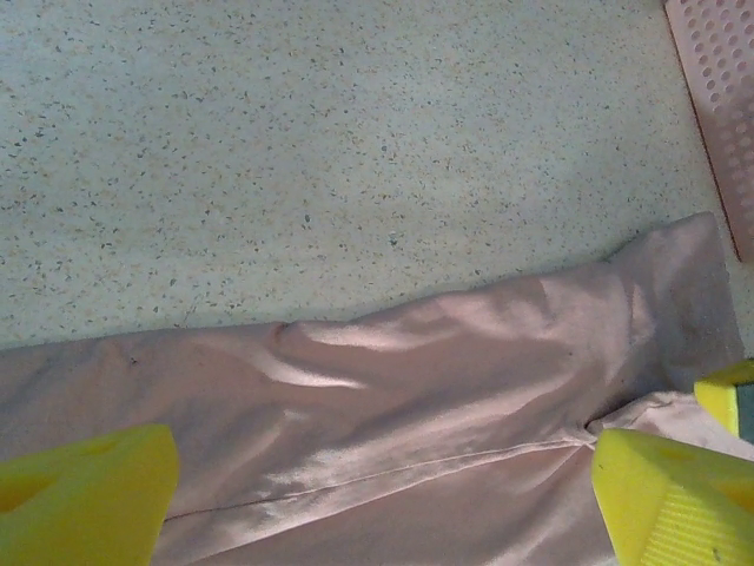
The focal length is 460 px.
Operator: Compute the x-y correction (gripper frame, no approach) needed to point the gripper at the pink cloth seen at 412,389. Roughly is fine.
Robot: 2 cm to the right; 13 cm down
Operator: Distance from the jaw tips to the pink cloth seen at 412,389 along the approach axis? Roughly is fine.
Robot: 18 cm
